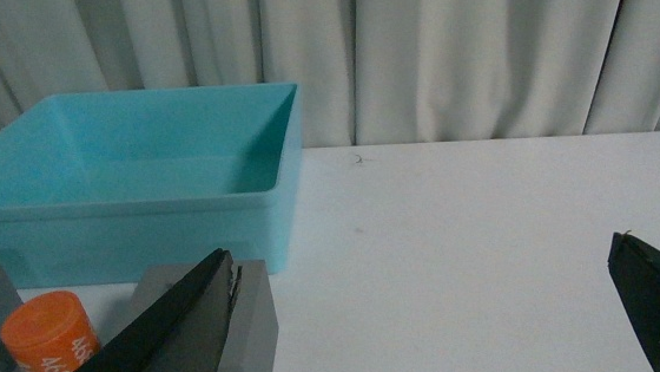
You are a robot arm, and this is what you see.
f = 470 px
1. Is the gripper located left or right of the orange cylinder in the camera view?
Right
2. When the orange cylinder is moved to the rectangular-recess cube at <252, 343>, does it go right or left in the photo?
Right
